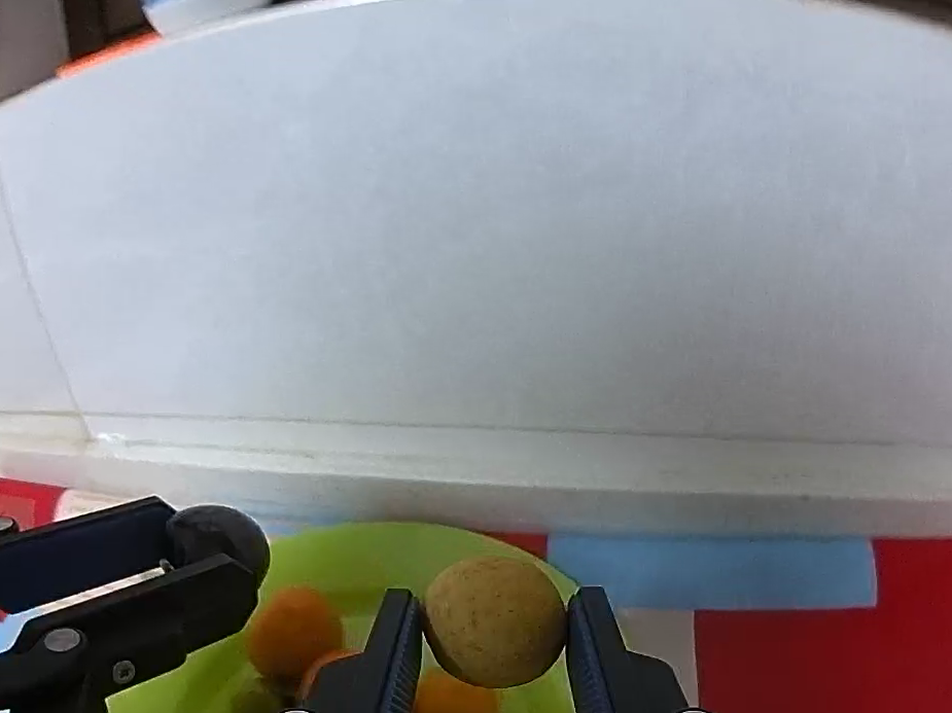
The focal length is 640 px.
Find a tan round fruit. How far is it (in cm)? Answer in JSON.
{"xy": [492, 608], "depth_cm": 11.1}
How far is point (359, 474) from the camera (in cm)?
29.0
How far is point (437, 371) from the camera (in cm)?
26.9
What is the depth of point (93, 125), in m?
0.213
